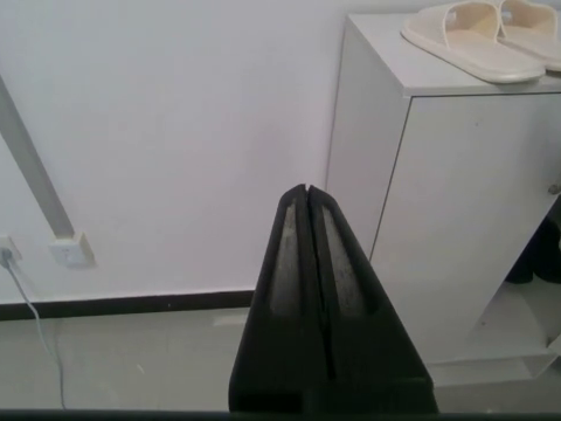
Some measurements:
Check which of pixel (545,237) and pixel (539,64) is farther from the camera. Pixel (545,237)
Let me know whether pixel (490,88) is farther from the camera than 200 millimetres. Yes
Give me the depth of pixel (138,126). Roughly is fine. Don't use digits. Six hundred two millimetres
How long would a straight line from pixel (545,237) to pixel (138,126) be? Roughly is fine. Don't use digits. Seven hundred thirty-one millimetres
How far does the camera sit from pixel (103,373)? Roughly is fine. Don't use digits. Eight hundred five millimetres
